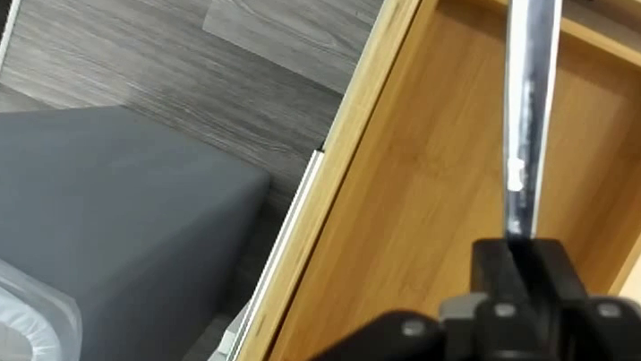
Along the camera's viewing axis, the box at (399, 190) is fifteen inches out.
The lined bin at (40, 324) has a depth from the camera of eighteen inches.
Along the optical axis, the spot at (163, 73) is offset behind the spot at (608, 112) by thirty-two inches.
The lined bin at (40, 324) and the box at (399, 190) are ten inches apart.
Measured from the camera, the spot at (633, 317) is five inches away.
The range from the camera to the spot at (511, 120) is six inches.
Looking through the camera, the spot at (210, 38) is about forty-five inches away.
